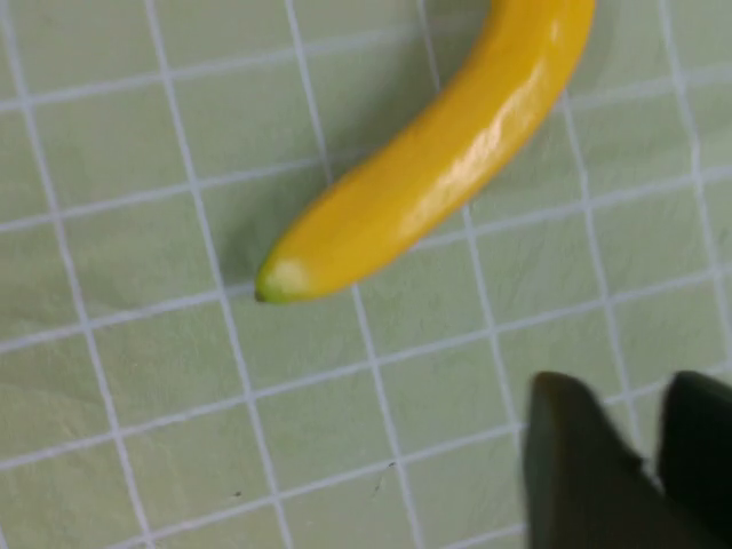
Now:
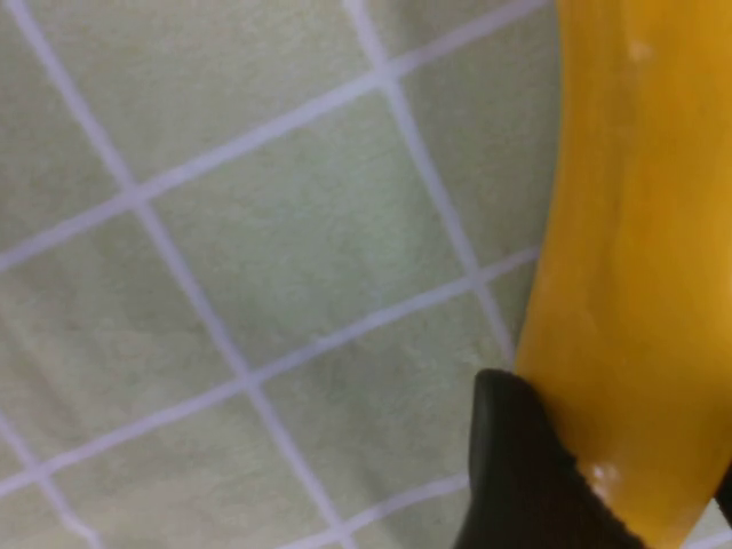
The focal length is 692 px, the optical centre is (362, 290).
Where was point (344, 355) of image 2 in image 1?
[247, 205]
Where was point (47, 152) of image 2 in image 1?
[121, 63]
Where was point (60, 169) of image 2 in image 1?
[125, 73]
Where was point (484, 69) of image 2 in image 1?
[341, 76]
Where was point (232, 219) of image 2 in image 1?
[205, 118]
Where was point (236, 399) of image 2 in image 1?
[181, 218]
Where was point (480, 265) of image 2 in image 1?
[326, 171]
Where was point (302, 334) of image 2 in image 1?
[227, 188]
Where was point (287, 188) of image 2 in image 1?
[237, 109]
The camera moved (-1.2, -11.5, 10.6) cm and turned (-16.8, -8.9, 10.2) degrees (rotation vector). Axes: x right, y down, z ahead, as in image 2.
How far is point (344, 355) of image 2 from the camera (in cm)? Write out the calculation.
Match in image 1: (247, 205)
Lens distortion: small
Without the rotation = (247, 205) rotated by (16.8, 8.9, -10.2) degrees = (318, 3)
Parallax in y = 3 - 355 = -352 px
Pixels from centre = 3 - 290 = -287 px
Depth = (focal length * move down - pixels from centre * move ahead) / parallax = (692 * (-11.5) - (-287) * 10.6) / (-352) = (-7958 - (-3042.2)) / (-352) = -4915.8 / (-352) = 14.0 cm
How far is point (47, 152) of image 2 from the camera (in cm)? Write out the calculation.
Match in image 1: (121, 63)
Lens distortion: small
Without the rotation = (121, 63) rotated by (16.8, 8.9, -10.2) degrees = (153, -129)
Parallax in y = -129 - 152 = -281 px
Pixels from centre = -129 - 290 = -419 px
Depth = (focal length * move down - pixels from centre * move ahead) / parallax = (692 * (-11.5) - (-419) * 10.6) / (-281) = (-7958 - (-4441.4)) / (-281) = -3516.6 / (-281) = 12.5 cm
